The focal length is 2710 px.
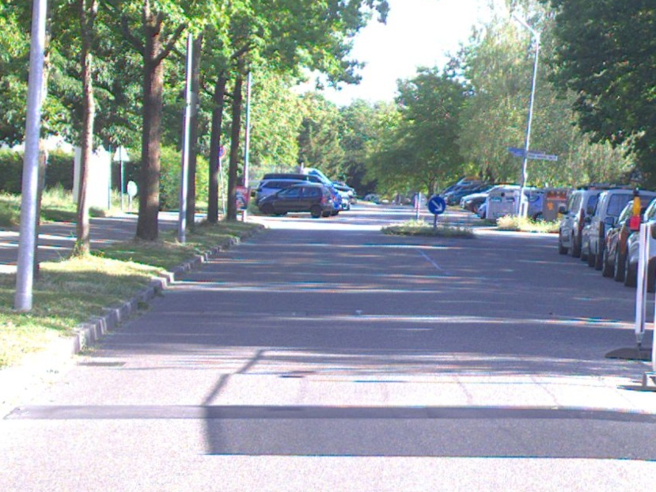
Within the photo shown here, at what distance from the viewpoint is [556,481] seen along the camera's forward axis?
1436cm

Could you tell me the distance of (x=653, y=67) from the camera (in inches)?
2641

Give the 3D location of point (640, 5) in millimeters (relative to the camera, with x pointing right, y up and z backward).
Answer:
(7595, 5807, -65668)

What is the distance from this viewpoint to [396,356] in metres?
25.0

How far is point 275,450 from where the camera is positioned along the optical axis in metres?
15.9

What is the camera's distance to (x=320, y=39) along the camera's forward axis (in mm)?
78775

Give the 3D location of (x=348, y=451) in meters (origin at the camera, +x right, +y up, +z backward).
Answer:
(0.12, -1.20, -15.91)

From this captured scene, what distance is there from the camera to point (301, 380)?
2165cm

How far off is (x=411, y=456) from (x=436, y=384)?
5.47m

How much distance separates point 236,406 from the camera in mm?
19077

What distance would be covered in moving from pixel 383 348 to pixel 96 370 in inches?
172

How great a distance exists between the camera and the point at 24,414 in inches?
725

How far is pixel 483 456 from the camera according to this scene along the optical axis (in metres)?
15.6

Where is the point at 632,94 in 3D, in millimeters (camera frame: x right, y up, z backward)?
(8977, 4442, -79545)

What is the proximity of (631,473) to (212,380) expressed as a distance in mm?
7276
